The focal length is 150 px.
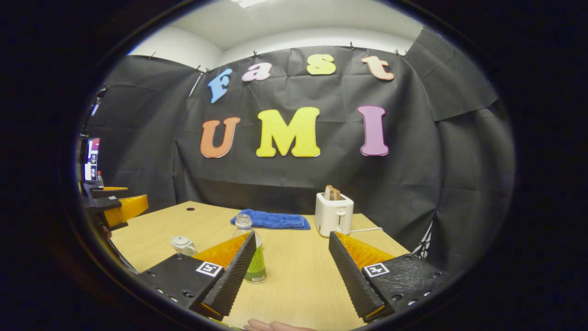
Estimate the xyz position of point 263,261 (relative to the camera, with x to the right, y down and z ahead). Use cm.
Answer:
(-6.6, 21.8, 24.7)

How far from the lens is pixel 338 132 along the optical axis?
28.22 inches

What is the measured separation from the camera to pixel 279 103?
821 mm

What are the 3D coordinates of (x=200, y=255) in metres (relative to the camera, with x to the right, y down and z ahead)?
(-0.074, 0.077, 0.078)

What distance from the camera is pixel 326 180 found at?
0.729 meters

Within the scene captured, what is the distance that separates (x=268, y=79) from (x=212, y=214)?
1065mm

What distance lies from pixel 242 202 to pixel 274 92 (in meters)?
0.816

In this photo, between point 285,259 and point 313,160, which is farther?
point 313,160

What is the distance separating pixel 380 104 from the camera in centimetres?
63.7

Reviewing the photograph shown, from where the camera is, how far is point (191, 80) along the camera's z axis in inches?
40.73

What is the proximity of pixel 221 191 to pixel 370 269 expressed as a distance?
97.7 centimetres

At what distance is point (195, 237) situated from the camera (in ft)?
1.358

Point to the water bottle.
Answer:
(254, 257)

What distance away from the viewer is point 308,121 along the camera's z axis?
2.518ft

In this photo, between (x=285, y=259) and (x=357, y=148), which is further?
(x=357, y=148)

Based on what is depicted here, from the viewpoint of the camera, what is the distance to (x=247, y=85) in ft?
2.982

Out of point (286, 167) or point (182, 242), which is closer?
point (182, 242)

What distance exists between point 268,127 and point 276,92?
11.31 inches
